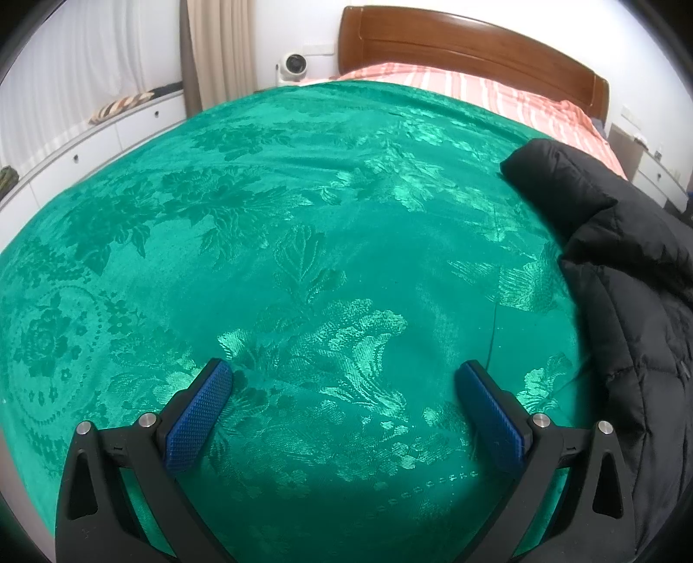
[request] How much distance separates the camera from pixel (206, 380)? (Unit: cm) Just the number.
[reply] 8.3
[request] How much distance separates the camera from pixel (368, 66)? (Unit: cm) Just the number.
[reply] 126.4
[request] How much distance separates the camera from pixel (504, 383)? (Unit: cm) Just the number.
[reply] 9.5
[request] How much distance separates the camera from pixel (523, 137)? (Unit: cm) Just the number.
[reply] 42.0
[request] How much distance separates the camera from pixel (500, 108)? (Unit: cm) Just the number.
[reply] 82.9
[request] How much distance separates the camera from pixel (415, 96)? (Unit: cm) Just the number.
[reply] 50.8
